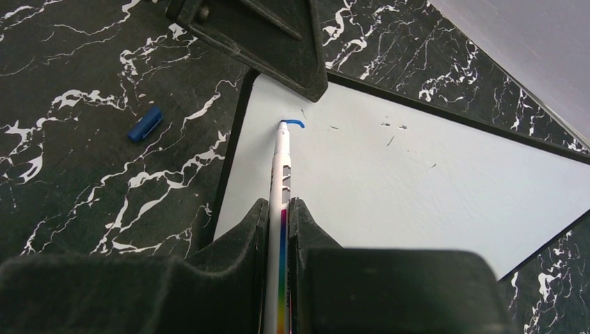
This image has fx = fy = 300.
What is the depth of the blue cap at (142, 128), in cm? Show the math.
True size ≈ 4.2 cm
Endpoints: (132, 140), (160, 110)
Size in pixels = √((160 − 132)² + (140 − 110)²) = 41 px
Depth = focal length × true size / size in pixels = 300 × 4.2 / 41 = 30.7 cm
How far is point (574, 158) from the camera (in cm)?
21.6
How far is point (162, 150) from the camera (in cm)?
31.2
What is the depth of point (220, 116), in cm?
34.1
